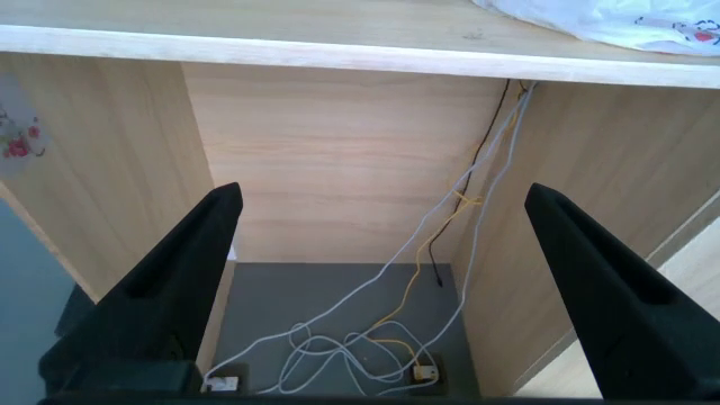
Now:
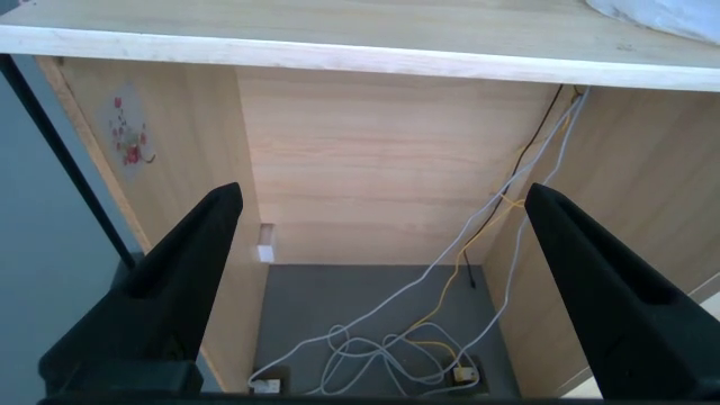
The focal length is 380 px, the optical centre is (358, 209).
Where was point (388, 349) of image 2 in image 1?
[348, 347]
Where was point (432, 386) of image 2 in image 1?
[390, 384]
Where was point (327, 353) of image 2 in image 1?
[287, 351]
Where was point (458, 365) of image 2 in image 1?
[416, 363]
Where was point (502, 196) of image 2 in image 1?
[457, 193]
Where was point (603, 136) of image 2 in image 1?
[544, 133]
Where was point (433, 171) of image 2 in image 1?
[390, 169]
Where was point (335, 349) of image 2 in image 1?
[296, 347]
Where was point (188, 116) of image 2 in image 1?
[105, 112]
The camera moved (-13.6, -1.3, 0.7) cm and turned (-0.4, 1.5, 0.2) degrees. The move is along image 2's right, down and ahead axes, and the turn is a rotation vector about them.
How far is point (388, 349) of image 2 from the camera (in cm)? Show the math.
Same point in image 1: (348, 347)
Lens distortion: small
With the camera's turn undone = (348, 347) rotated by (0.4, -1.5, -0.2) degrees = (339, 344)
Shift in x = 339 − 388 = -49 px
Pixels from centre = 339 − 358 = -19 px
Depth = (focal length × move right − pixels from centre × move ahead) / shift = (380 × (-13.6) − (-19) × 0.7) / (-49) = (-5168 − (-13.3)) / (-49) = -5154.7 / (-49) = 105.2 cm
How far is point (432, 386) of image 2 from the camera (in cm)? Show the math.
Same point in image 1: (390, 384)
Lens distortion: small
With the camera's turn undone = (390, 384) rotated by (0.4, -1.5, -0.2) degrees = (381, 380)
Shift in x = 381 − 432 = -51 px
Pixels from centre = 381 − 358 = 23 px
Depth = (focal length × move right − pixels from centre × move ahead) / shift = (380 × (-13.6) − 23 × 0.7) / (-51) = (-5168 − 16.1) / (-51) = -5184.1 / (-51) = 101.6 cm
